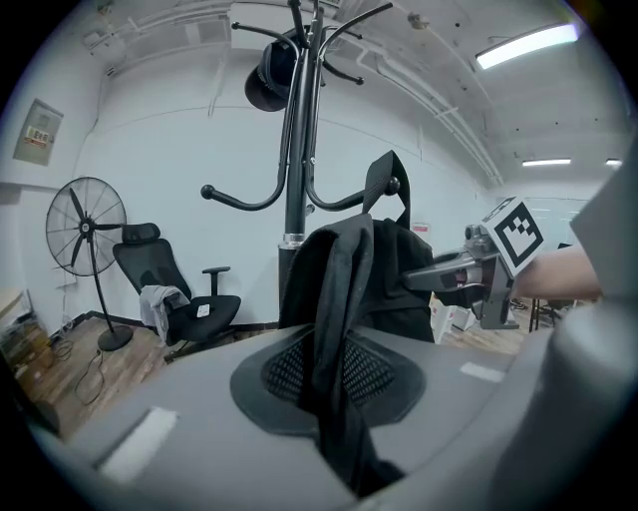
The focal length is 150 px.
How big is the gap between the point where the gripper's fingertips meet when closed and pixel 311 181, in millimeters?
176

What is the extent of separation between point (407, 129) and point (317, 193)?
1650 millimetres

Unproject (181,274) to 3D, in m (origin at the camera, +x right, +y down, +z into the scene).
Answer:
(-1.153, 0.190, 0.988)

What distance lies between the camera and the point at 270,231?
1.217 m

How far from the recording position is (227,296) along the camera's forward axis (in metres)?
1.039

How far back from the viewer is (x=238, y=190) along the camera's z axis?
1074 mm

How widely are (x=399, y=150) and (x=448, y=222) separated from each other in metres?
1.489

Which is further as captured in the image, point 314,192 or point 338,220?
point 338,220

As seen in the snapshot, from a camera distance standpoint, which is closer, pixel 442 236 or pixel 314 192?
pixel 314 192

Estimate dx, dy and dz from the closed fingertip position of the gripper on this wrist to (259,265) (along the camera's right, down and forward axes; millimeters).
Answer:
(-524, 64, 1117)

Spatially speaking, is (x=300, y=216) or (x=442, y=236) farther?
(x=442, y=236)

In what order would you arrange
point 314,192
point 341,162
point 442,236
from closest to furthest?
point 314,192 → point 341,162 → point 442,236

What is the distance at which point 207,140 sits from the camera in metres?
0.899

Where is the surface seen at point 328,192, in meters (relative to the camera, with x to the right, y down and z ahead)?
(0.077, -0.558, 1.338)

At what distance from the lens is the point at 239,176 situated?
105.7cm

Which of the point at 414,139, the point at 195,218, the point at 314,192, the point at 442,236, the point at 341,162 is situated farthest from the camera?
the point at 442,236

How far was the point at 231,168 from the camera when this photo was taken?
1.022m

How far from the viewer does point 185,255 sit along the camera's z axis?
99.3cm

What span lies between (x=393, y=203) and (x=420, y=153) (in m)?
0.965

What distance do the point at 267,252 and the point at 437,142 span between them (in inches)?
117.61

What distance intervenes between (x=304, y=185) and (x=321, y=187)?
3.988ft

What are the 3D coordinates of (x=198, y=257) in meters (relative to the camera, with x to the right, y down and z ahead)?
(-0.993, 0.048, 1.037)

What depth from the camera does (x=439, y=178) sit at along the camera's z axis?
1.835 metres

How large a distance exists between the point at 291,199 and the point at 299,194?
0.53 inches

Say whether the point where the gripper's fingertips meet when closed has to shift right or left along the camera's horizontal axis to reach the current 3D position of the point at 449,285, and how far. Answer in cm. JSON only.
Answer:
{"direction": "right", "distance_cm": 15.0}

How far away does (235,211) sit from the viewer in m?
1.095

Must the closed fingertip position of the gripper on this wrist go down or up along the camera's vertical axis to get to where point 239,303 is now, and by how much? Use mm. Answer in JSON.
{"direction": "down", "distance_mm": 329}
